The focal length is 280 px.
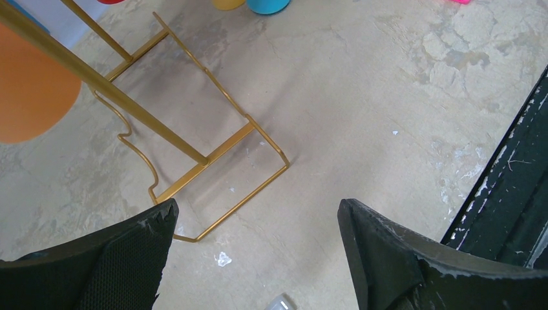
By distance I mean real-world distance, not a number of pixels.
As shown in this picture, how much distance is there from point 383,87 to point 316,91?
0.084 m

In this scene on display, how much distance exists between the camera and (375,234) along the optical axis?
111 millimetres

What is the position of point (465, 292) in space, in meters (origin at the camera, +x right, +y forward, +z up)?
(0.040, 0.058, -0.029)

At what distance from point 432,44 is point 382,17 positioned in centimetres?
7.9

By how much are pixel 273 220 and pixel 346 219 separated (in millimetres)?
190

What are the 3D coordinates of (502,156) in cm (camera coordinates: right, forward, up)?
(23.5, 28.8, 0.1)

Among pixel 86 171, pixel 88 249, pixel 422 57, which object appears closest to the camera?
pixel 88 249

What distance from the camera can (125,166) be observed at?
1.348ft

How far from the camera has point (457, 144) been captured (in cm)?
30.5

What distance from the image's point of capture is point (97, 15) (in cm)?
56.0

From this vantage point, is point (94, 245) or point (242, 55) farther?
point (242, 55)

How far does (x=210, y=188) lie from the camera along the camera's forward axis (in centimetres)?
36.4

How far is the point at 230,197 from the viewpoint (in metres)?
0.352

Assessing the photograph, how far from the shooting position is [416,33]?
0.363 meters

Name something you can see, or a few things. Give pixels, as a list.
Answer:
- wine glass rack [220, 152]
- orange glass [33, 97]

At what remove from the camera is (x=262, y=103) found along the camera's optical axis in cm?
38.8

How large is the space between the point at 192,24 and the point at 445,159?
1.453 ft

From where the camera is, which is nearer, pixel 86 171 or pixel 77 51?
pixel 86 171
